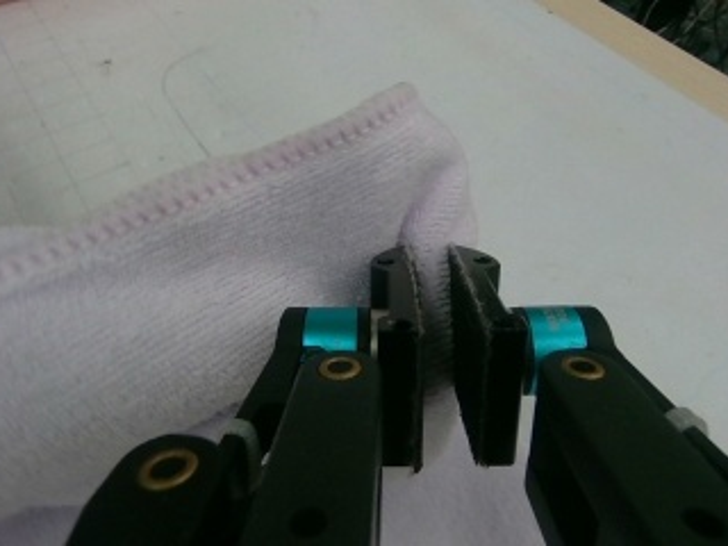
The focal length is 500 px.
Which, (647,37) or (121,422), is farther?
(647,37)

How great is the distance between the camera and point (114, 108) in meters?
0.25

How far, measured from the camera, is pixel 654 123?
24.6 centimetres

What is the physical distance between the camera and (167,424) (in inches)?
4.35

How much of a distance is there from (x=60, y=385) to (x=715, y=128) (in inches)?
11.67

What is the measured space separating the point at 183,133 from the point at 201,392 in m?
0.16

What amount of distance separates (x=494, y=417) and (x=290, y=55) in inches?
9.77

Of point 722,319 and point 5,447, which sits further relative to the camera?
point 722,319

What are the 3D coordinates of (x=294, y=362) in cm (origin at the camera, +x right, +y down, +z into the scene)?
(-1.1, 1.4, 8.0)

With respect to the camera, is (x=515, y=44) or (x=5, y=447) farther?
(x=515, y=44)

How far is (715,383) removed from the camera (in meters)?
0.17

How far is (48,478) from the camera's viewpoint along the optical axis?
10.2 centimetres

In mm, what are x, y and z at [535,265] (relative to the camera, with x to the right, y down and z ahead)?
(70, -3, 198)

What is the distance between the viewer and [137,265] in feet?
0.34

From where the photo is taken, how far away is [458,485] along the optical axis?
0.15 meters

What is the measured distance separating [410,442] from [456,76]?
9.16 inches

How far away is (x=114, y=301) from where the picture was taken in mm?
104

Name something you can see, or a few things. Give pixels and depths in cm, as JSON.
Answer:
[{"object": "towel", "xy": [180, 296], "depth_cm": 10.6}]
